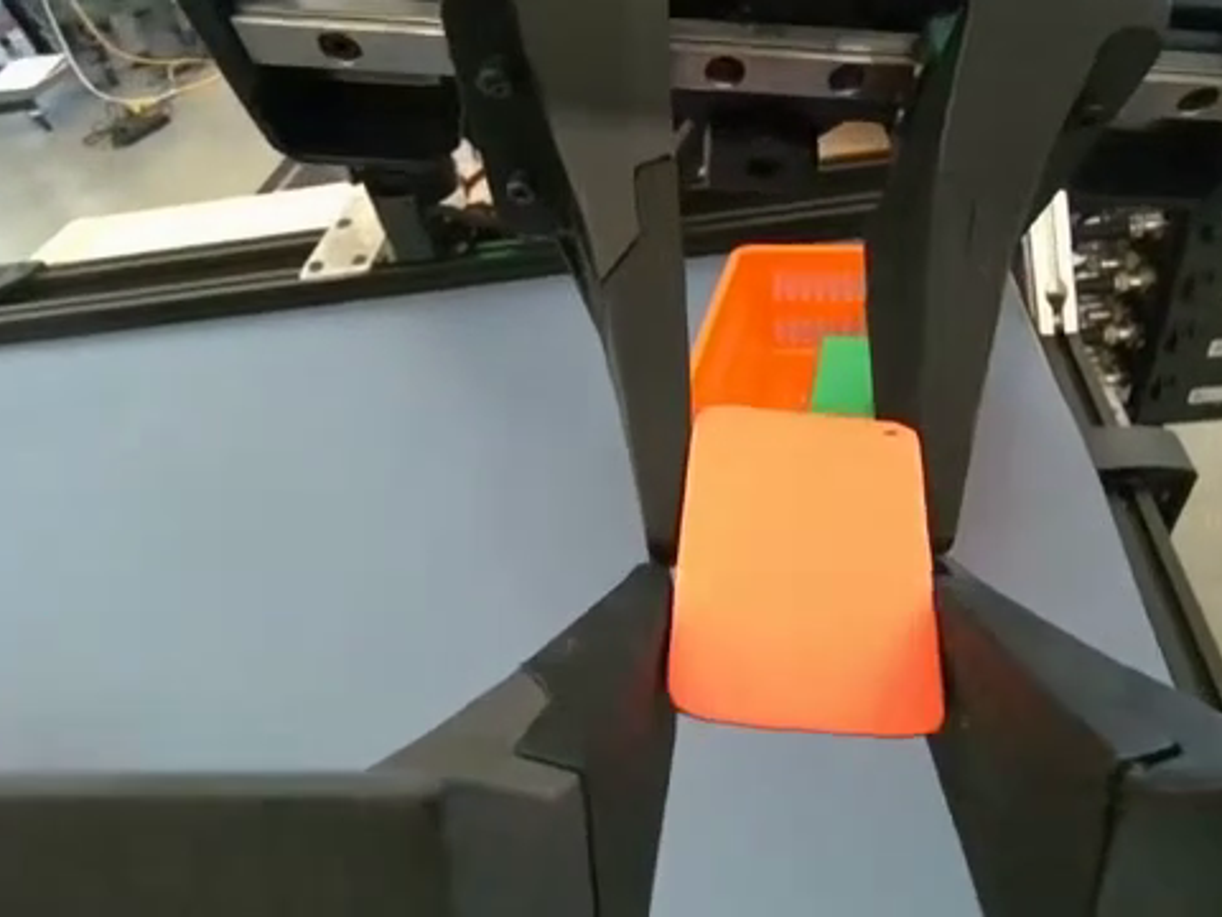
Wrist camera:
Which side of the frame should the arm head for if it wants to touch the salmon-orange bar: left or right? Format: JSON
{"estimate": "right"}

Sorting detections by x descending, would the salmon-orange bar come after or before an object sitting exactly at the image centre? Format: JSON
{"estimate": "before"}

